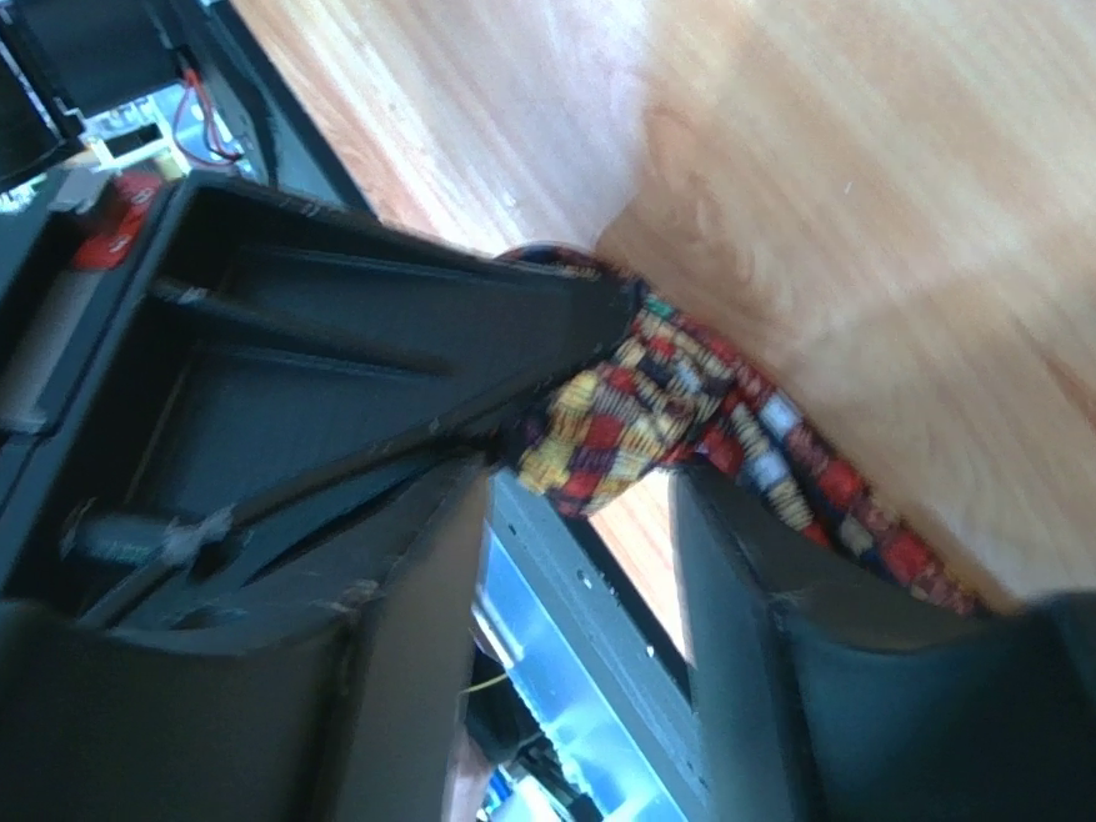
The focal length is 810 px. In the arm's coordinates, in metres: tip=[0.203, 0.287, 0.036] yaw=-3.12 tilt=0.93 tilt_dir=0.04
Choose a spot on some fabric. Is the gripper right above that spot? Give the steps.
Fabric: at (674, 401)
Where the gripper would land: (686, 390)
Error right in the picture ≈ 0.007 m
Error up in the picture ≈ 0.014 m
Picture right, in the arm's axes = (cos(yaw), sin(yaw)) = (cos(-3.12), sin(-3.12)) = (-1.000, -0.022)
Picture up, in the arm's axes = (-sin(yaw), cos(yaw)) = (0.022, -1.000)
Move = error right * picture right + error up * picture up = 0.007 * (-1.000, -0.022) + 0.014 * (0.022, -1.000) = (-0.007, -0.014) m
New position = tip + move = (0.203, 0.287) + (-0.007, -0.014) = (0.196, 0.273) m
Length of the move = sqrt((-0.007)^2 + (-0.014)^2) = 0.016 m
Lined up (within 0.02 m)? 0.016 < 0.02, so yes
